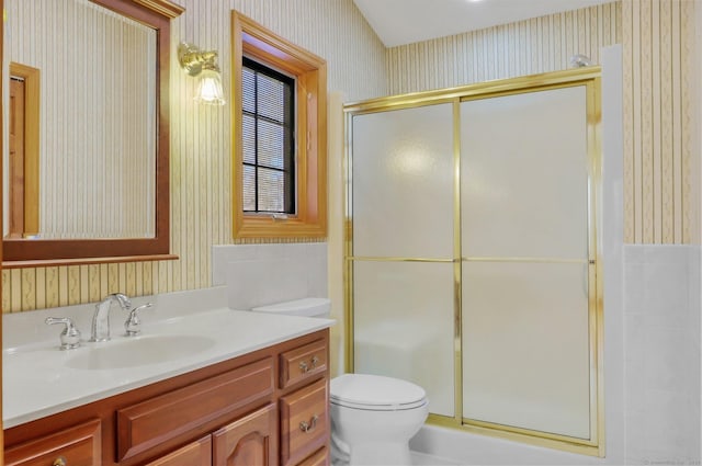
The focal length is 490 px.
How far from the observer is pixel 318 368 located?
5.69 ft

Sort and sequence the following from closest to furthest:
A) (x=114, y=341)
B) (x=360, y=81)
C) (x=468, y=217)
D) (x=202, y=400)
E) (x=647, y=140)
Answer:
(x=202, y=400)
(x=114, y=341)
(x=647, y=140)
(x=468, y=217)
(x=360, y=81)

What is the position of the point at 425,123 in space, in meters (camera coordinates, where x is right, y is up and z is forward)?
(0.39, 0.58, 2.60)

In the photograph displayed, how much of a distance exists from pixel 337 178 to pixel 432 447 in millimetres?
1507

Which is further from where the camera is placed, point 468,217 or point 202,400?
point 468,217

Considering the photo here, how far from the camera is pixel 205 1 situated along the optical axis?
1962 mm

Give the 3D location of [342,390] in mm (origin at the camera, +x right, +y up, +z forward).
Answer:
(-37, -711, 2203)

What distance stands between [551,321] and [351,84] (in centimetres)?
177

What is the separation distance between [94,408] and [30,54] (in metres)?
1.03

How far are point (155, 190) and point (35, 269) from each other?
461 millimetres

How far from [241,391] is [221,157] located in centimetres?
105

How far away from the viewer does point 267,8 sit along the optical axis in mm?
2324

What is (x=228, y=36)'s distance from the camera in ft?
6.83

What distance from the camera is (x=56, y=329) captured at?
4.70ft

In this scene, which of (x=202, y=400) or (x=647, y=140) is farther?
(x=647, y=140)

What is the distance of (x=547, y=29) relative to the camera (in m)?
2.99

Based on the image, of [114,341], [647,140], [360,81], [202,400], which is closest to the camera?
[202,400]

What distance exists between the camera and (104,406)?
1034 mm

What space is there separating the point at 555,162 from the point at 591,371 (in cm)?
95

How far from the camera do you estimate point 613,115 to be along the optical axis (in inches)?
82.8

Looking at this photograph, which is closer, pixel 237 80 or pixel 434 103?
pixel 237 80

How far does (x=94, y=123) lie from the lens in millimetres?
1563

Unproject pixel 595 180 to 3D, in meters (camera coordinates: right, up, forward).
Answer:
(1.08, 0.23, 2.17)
